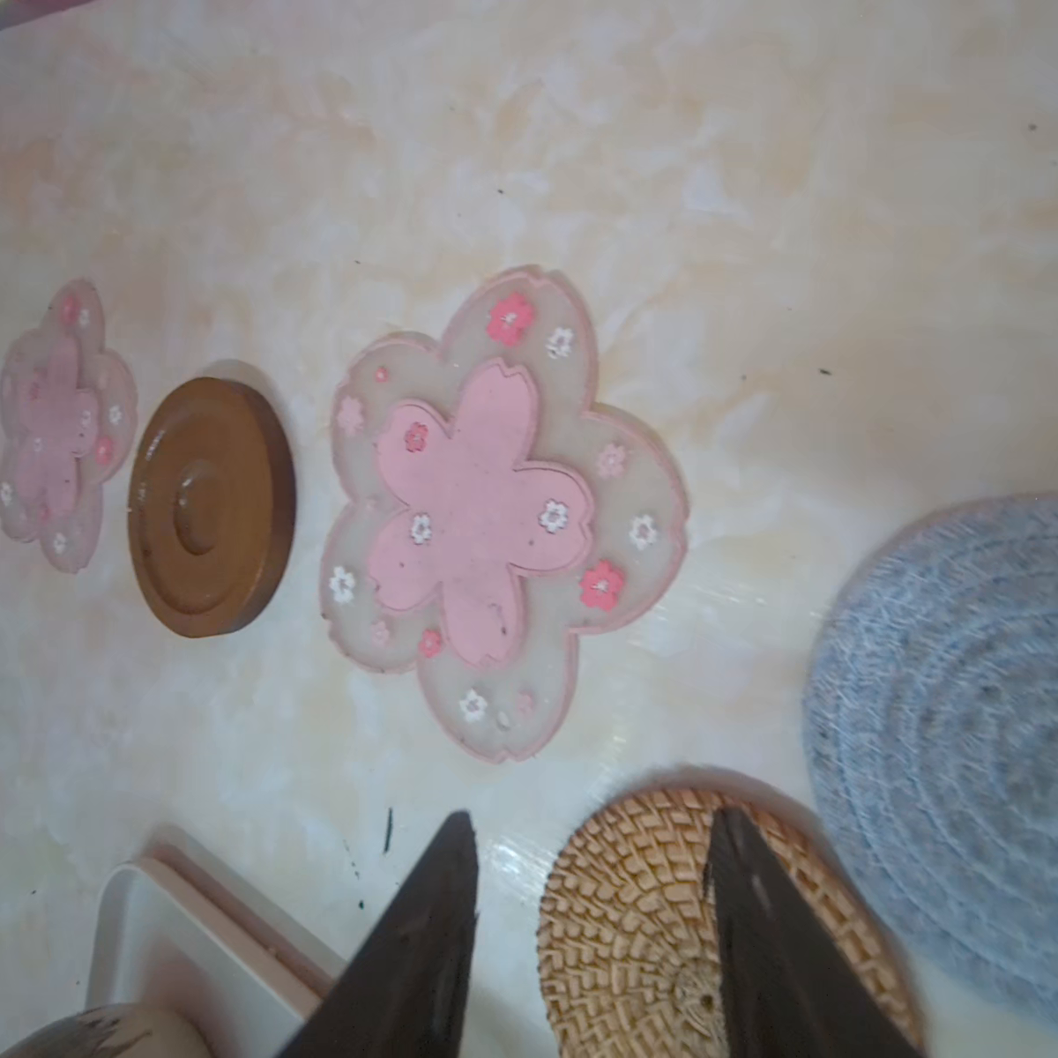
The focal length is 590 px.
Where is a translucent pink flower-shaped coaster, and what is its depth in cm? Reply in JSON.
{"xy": [504, 541], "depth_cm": 20.2}
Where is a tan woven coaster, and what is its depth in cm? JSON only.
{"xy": [627, 942], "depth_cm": 17.6}
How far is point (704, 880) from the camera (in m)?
0.166
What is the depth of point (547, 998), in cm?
18.6
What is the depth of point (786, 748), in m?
0.162
